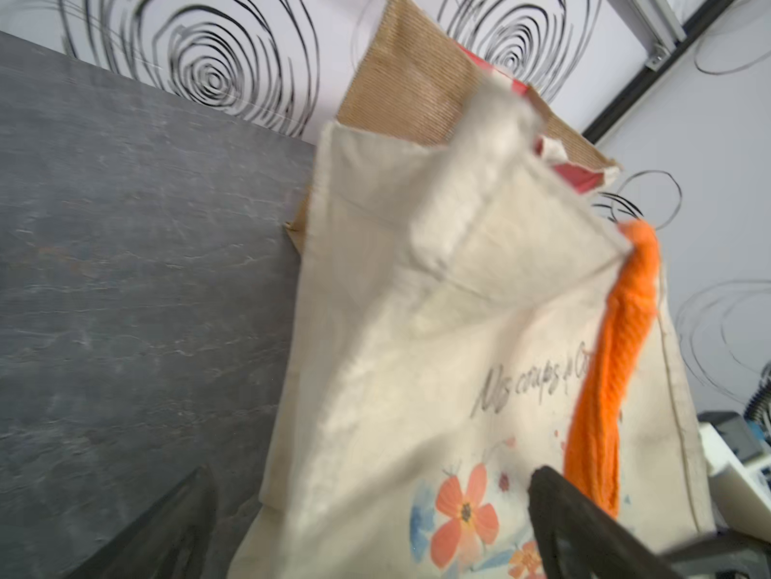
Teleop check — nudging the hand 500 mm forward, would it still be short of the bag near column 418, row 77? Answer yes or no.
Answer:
no
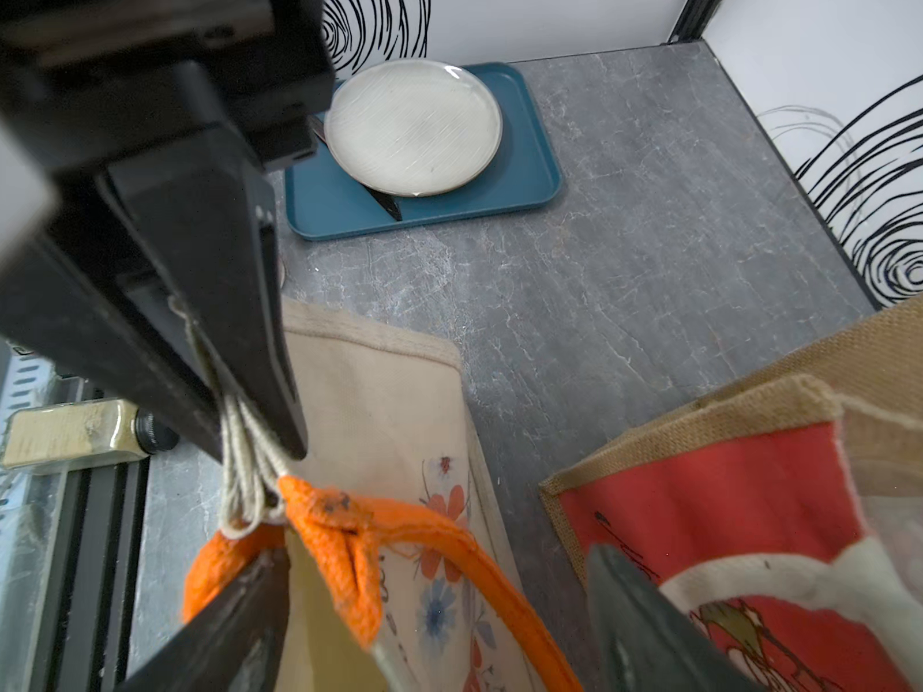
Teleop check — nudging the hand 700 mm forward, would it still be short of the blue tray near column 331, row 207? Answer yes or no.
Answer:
no
